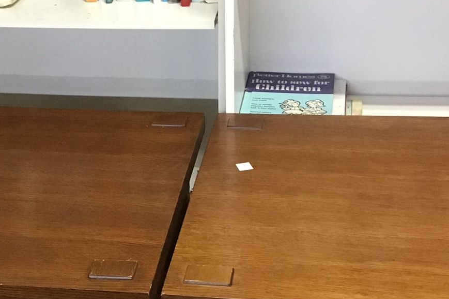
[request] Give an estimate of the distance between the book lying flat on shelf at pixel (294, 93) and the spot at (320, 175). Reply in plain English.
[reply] About 0.35m, straight-line.
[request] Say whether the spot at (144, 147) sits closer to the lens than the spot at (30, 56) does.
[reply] yes
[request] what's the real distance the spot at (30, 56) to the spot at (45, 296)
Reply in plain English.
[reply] Roughly 0.82m.
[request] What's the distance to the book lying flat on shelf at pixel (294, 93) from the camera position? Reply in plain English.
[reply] I'd say 2.47m.
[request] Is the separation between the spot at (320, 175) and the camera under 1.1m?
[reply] no
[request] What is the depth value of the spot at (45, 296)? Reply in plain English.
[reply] About 1.96m from the camera.
